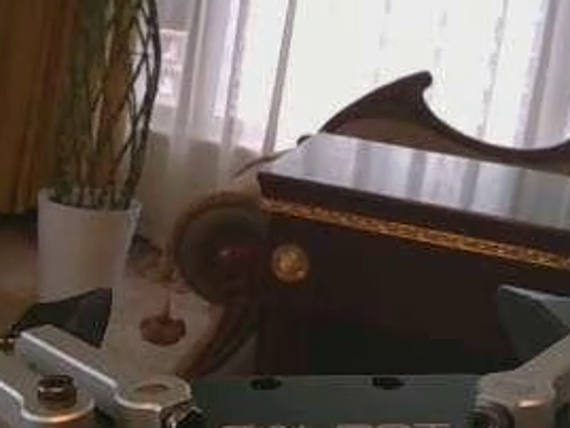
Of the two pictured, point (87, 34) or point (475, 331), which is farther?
point (87, 34)

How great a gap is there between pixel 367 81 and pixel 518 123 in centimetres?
56.5

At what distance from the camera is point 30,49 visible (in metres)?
3.11

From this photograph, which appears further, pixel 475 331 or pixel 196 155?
pixel 196 155

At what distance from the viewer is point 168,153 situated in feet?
10.85

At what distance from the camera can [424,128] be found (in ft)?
8.18

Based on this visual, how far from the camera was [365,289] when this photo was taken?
3.141ft

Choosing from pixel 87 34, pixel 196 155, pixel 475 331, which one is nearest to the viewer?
pixel 475 331

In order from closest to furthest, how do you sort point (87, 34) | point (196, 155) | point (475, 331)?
point (475, 331), point (87, 34), point (196, 155)

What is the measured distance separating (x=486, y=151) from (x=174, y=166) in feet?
4.42

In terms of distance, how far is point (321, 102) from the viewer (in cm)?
313.4

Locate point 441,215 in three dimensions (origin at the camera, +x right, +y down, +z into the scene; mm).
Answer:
(169, -1, 912)

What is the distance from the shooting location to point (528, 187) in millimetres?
1122

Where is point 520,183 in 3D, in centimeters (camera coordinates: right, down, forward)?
(32.0, -4.4, 114.8)

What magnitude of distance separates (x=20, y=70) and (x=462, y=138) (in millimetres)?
1702

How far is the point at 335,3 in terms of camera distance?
3045mm

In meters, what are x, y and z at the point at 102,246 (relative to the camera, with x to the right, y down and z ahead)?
(-0.552, 0.094, 2.552)

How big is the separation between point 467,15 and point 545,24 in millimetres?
276

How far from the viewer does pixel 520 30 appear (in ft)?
9.72

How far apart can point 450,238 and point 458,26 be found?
2238mm

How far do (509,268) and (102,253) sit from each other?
1827mm

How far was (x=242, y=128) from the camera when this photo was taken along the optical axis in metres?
3.21
